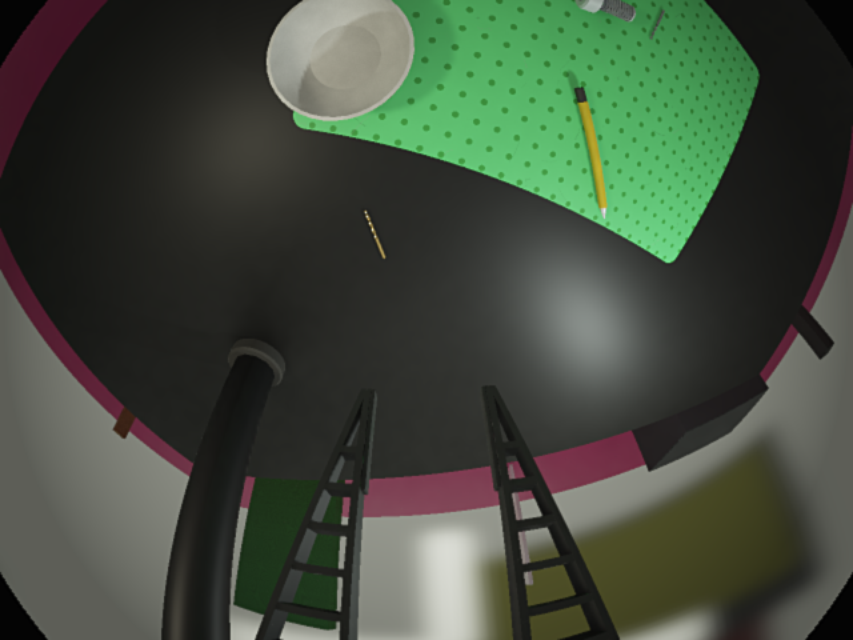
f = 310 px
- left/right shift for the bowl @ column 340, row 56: left: 6.9cm
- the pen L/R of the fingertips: right
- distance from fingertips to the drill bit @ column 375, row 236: 22.5cm
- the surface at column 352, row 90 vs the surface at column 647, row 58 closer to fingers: the surface at column 352, row 90
